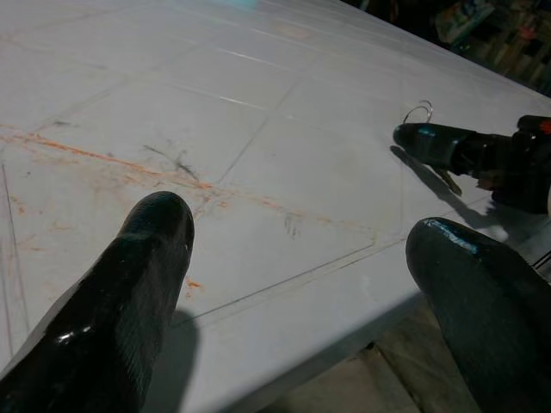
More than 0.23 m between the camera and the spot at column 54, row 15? yes
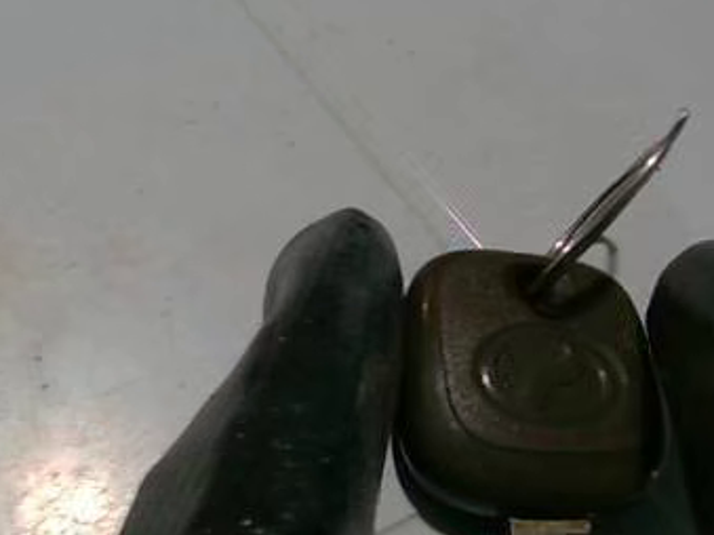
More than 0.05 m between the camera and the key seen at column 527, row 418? yes
